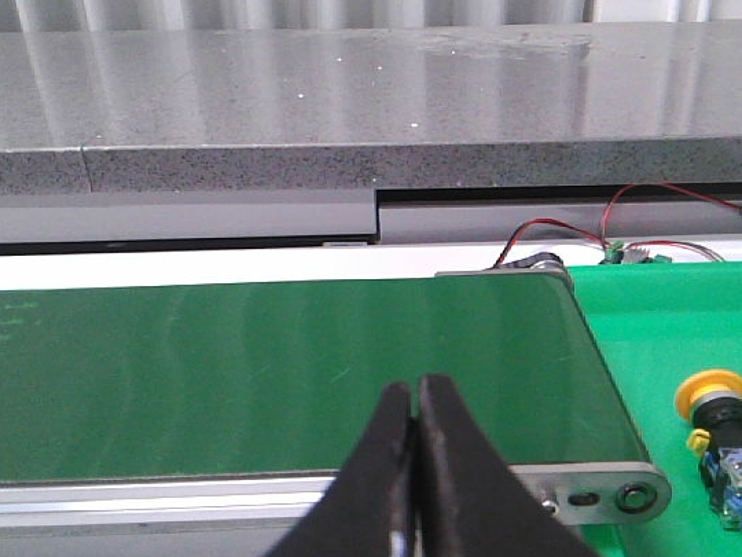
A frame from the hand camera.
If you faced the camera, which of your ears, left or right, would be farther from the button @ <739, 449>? right
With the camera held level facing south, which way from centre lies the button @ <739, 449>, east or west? west
